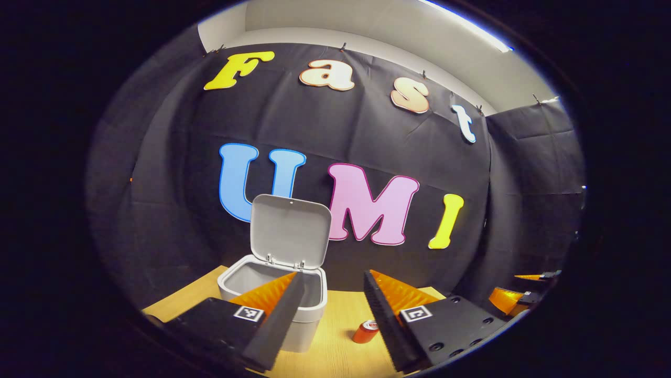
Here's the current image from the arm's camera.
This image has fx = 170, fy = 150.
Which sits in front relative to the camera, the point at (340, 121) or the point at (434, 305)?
The point at (434, 305)
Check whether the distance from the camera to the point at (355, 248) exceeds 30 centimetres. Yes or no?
Yes
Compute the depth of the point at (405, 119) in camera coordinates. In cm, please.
59.3 centimetres
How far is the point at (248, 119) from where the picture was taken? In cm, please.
50.8 centimetres
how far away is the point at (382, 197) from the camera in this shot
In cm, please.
59.8 centimetres
